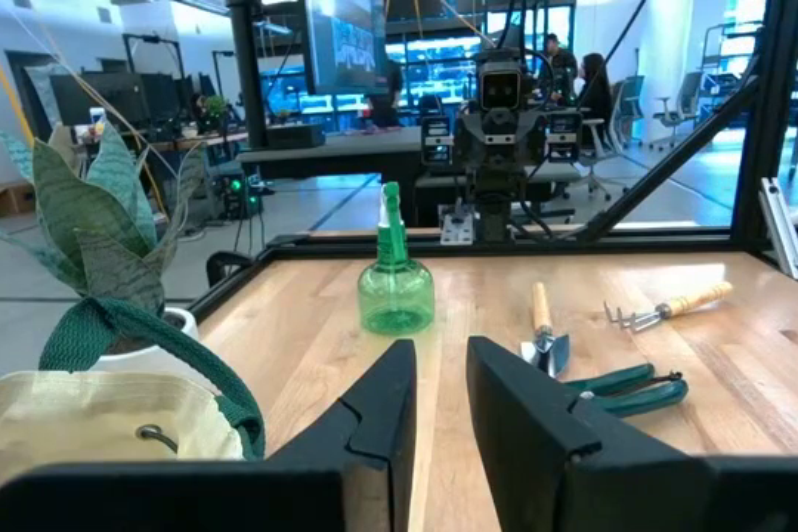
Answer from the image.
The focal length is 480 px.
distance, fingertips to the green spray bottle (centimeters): 39
